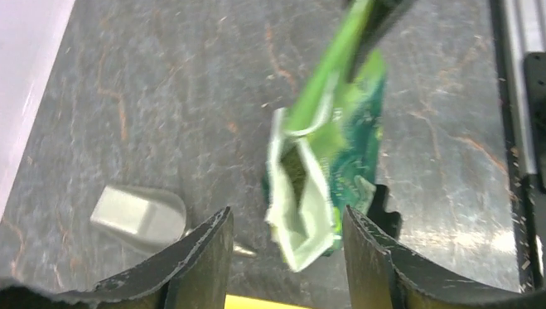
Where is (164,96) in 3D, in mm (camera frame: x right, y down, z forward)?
(-168, -89, 569)

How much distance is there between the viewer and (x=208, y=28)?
604mm

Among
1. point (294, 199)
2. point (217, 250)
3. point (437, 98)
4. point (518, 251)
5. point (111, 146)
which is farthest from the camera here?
point (111, 146)

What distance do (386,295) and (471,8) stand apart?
1.915ft

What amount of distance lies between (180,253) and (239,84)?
476 millimetres

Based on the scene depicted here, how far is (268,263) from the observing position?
448 mm

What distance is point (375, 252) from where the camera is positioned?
0.305 feet

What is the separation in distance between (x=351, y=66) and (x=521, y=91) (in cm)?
33.6

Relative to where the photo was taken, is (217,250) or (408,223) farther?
(408,223)

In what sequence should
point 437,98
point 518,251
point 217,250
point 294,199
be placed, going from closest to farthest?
1. point 217,250
2. point 294,199
3. point 518,251
4. point 437,98

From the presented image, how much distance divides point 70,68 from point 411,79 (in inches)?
21.74

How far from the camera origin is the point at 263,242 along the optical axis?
459mm

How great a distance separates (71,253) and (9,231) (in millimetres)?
111

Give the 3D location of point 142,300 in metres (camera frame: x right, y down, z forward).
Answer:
(-0.022, 0.025, 0.061)

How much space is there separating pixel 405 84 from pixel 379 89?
16.9 cm

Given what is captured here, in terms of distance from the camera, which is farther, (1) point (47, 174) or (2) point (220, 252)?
(1) point (47, 174)

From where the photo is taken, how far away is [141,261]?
48.0 centimetres

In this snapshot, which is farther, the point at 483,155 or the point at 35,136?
the point at 35,136

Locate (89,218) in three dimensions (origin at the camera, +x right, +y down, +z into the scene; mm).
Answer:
(-259, 91, 516)

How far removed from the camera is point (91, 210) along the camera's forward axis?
1.707 ft

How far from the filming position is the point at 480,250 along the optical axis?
0.408 meters

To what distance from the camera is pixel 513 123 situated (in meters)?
0.457

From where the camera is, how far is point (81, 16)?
2.184 feet
